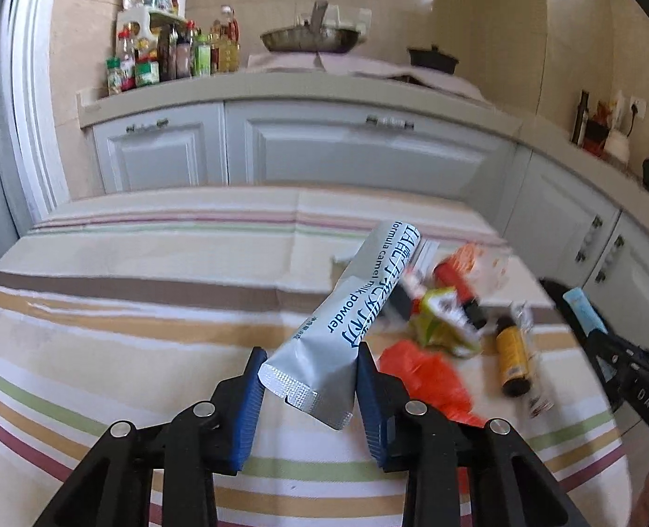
Q1. Could you check which is nearer to the camera, the spot at [418, 309] or the spot at [238, 401]?
A1. the spot at [238, 401]

Q2. Please report the distance between the lens and the spot at [329, 479]. (in centimetres)
A2. roughly 12 centimeters

Q3. Depth of the spot at [259, 86] from the viewer, in centimetres?
A3. roughly 54 centimeters

Q4. How far is the spot at [221, 438] from where the picture was taken, in centimetres?
A4. roughly 6 centimeters

Q5. How far away does the spot at [414, 451] sit from the point where this was shot, in centimetres?
A5. roughly 6 centimeters

Q6. Camera-to-spot at [465, 406] range, in centimetres?
A6. roughly 11 centimeters

Q7. What is the distance between the spot at [465, 406] and the spot at [418, 309], measured point to point, in centimetres?
A7. roughly 9 centimeters

Q8. Find the distance between the spot at [259, 86] and the spot at [238, 401]. (in centimetres)
A8. roughly 65 centimeters

